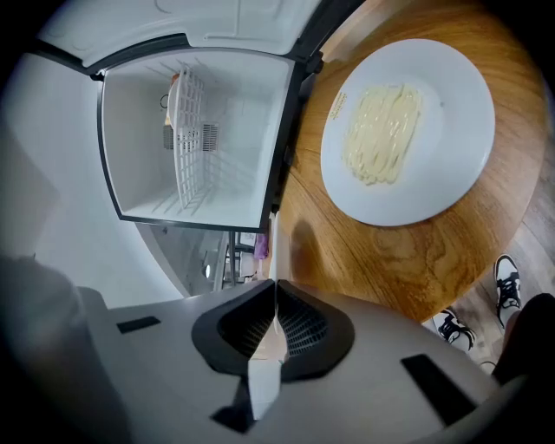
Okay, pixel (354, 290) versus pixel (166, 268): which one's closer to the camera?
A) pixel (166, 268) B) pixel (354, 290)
B) pixel (354, 290)
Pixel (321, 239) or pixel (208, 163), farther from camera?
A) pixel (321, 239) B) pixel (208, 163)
B) pixel (208, 163)
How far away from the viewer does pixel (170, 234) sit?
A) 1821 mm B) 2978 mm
B) 2978 mm
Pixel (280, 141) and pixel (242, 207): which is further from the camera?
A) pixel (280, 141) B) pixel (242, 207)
B) pixel (242, 207)
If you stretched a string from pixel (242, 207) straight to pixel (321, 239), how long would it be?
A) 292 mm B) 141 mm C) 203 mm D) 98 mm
A) 292 mm
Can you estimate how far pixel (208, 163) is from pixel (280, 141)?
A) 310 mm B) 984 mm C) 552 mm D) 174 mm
A) 310 mm
